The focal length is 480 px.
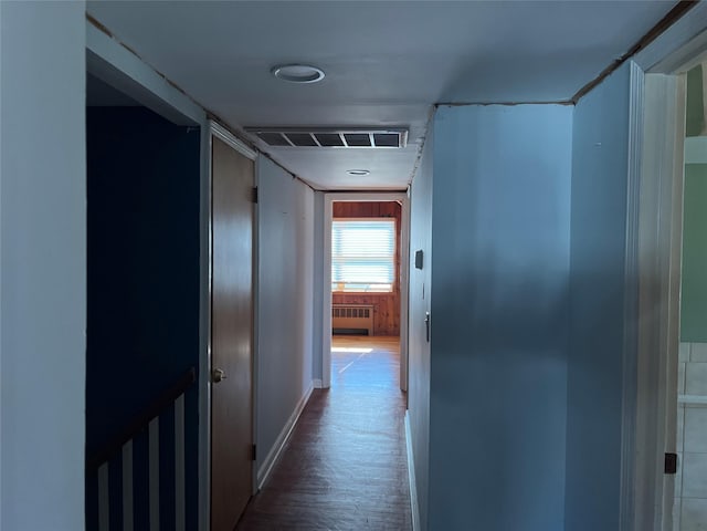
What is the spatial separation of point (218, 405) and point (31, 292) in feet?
5.66

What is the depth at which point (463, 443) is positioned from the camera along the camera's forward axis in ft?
6.11

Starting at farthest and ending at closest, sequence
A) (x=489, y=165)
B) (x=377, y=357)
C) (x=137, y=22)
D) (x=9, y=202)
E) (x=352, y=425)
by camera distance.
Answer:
(x=377, y=357), (x=352, y=425), (x=489, y=165), (x=137, y=22), (x=9, y=202)

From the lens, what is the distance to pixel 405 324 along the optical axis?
4836 mm

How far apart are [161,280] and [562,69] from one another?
5.72 feet

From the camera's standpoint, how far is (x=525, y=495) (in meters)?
1.84

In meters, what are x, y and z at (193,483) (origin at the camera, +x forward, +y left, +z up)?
(2.12, 0.71, -0.97)

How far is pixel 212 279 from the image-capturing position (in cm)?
216

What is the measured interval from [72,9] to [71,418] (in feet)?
2.18

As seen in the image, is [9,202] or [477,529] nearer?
[9,202]

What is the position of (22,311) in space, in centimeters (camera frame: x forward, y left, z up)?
(66, 46, -6)

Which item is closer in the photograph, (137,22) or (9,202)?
(9,202)

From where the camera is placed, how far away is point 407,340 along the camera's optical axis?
15.5 ft

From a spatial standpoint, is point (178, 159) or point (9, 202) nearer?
point (9, 202)

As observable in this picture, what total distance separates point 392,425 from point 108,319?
8.51 ft

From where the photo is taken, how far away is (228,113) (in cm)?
206

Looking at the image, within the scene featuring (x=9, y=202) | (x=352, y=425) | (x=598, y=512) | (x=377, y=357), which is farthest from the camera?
(x=377, y=357)

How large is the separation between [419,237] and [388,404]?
7.30 ft

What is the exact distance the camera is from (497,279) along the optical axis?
5.97 ft

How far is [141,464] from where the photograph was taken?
2059 millimetres

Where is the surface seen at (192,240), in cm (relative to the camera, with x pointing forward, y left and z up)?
(208, 70, 11)

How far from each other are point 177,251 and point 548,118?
1606 millimetres

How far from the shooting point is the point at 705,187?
5.81ft
